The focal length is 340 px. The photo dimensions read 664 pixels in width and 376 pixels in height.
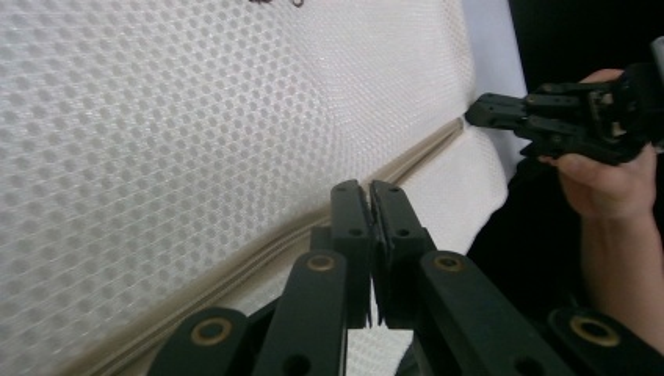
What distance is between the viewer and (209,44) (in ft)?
0.400

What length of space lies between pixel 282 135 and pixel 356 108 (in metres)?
0.055

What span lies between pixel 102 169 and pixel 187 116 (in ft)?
0.102

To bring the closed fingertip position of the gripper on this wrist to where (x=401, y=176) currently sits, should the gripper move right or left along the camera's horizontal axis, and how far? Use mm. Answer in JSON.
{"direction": "right", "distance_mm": 33}

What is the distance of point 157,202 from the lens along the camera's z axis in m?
0.106

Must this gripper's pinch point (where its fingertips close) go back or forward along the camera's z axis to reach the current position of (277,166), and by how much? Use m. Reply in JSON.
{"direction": "forward", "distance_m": 0.027}

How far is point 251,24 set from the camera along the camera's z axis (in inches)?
5.32

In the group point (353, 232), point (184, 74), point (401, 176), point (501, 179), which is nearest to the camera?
point (353, 232)

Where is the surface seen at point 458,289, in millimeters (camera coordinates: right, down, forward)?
(24, 19, 62)

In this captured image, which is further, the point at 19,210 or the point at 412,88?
the point at 412,88

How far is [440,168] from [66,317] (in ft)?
0.710

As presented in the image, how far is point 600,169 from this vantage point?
0.862 feet

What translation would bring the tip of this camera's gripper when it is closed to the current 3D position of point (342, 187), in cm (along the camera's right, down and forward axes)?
(-0.7, -0.7, 0.2)

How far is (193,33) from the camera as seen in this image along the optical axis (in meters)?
0.118

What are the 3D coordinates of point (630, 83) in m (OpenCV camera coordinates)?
(0.214, -0.074, 0.240)

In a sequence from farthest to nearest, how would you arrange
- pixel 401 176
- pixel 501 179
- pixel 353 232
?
pixel 501 179 → pixel 401 176 → pixel 353 232

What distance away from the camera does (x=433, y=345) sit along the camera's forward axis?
69mm

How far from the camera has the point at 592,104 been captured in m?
0.263

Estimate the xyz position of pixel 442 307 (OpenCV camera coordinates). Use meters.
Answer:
(0.020, 0.022, 0.060)

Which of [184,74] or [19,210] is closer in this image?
[19,210]

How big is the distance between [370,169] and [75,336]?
0.140 m

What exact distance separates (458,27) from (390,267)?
25.3 cm

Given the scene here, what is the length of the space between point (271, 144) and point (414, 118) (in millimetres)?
121

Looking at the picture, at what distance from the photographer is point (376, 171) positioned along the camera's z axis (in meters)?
0.190

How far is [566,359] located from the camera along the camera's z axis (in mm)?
53

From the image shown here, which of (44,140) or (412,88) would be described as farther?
(412,88)

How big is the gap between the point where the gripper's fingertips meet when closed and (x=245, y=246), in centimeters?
4.1
